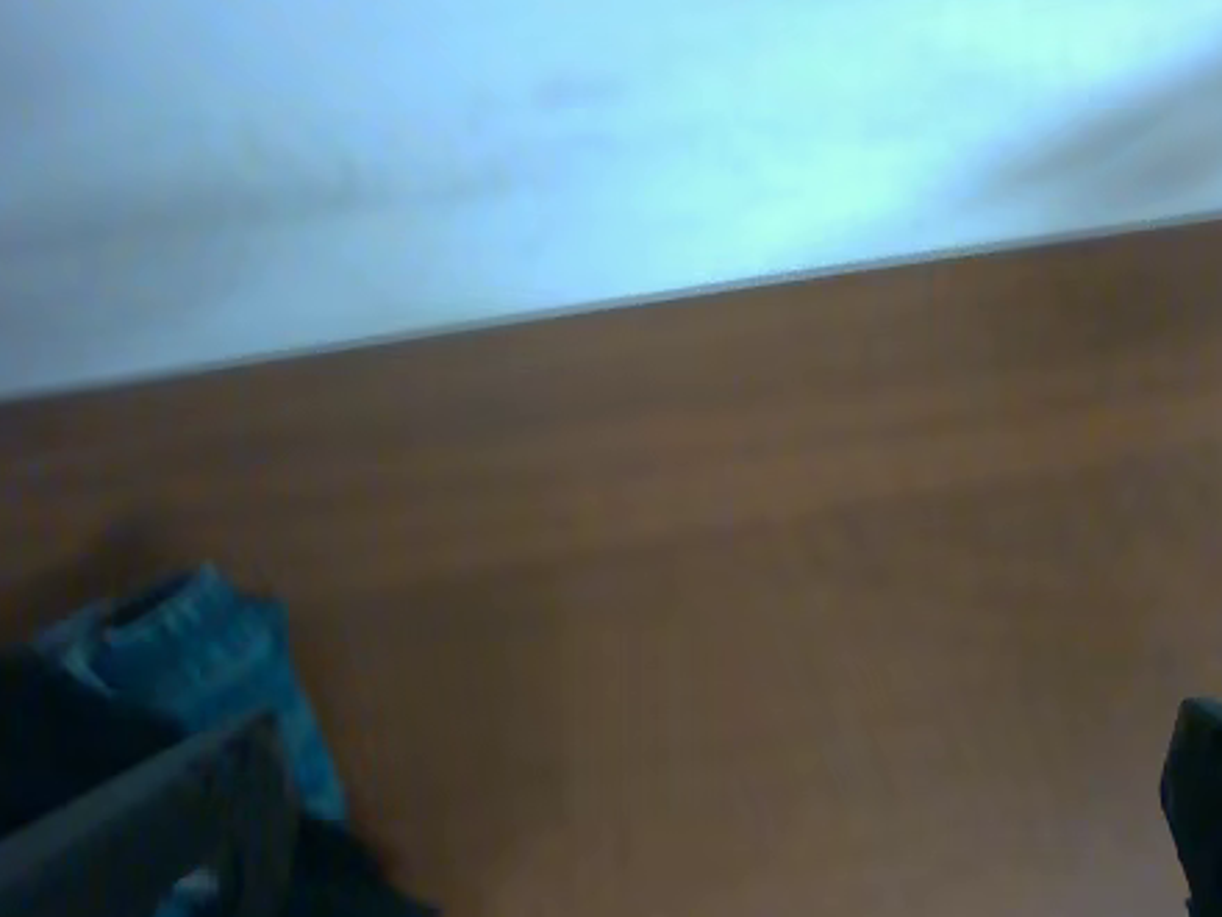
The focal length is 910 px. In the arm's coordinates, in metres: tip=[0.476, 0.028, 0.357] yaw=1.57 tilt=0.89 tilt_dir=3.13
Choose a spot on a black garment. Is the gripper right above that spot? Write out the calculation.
Black garment: at (20, 737)
Where the gripper would land: (725, 832)
Gap right in the picture ≈ -0.287 m
Gap up in the picture ≈ 0.031 m
Picture right, in the arm's axes = (cos(yaw), sin(yaw)) = (cos(1.57), sin(1.57)) = (0.001, 1.000)
Picture up, in the arm's axes = (-sin(yaw), cos(yaw)) = (-1.000, 0.001)
Move = gap right × picture right + gap up × picture up = -0.287 × (0.001, 1.000) + 0.031 × (-1.000, 0.001) = (-0.031, -0.287) m
New position = tip + move = (0.476, 0.028) + (-0.031, -0.287) = (0.445, -0.259) m
Length of the move = √((-0.031)² + (-0.287)²) = 0.289 m
Lined up (within 0.02 m)? 0.289 ≥ 0.02, so no
